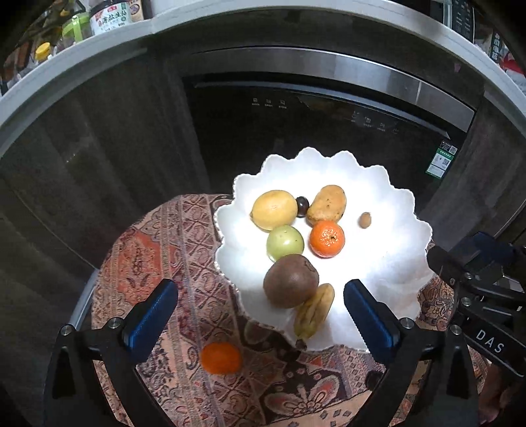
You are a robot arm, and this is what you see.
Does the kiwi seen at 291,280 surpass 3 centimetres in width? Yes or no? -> Yes
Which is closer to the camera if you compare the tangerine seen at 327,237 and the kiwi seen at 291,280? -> kiwi
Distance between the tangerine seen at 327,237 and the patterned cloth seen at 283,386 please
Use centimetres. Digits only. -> 19.0
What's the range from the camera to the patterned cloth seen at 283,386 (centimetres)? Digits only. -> 17.8
